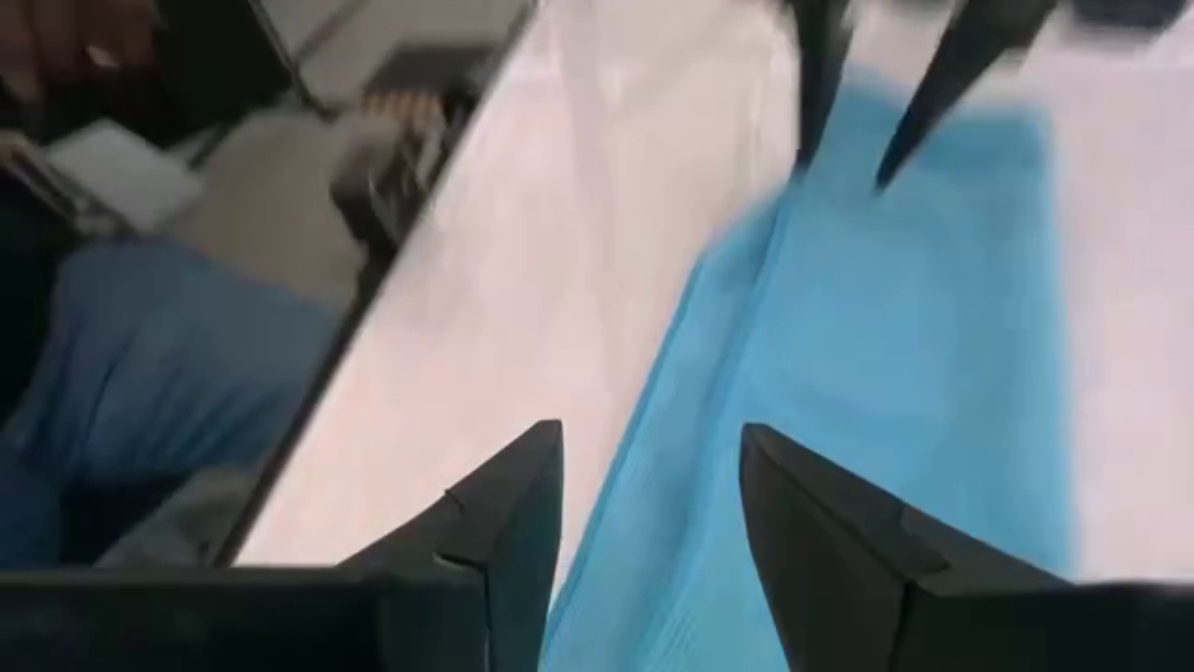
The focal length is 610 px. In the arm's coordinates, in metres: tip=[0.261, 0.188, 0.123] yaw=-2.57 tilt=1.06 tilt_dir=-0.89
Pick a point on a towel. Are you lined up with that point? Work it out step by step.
Towel: at (898, 338)
Spot straight below the gripper: (701, 625)
Error right in the image ≈ 0.098 m
Error up in the image ≈ 0.114 m
Image right, in the arm's axes = (cos(yaw), sin(yaw)) = (cos(-2.57), sin(-2.57)) = (-0.841, -0.541)
Image up, in the arm's axes = (-sin(yaw), cos(yaw)) = (0.541, -0.841)
Move = error right × image right + error up × image up = 0.098 × (-0.841, -0.541) + 0.114 × (0.541, -0.841) = (-0.021, -0.149) m
Target = tip + move = (0.261, 0.188) + (-0.021, -0.149) = (0.240, 0.039) m
Length of the move = √((-0.021)² + (-0.149)²) = 0.150 m
Lined up (within 0.02 m)? 0.150 ≥ 0.02, so no
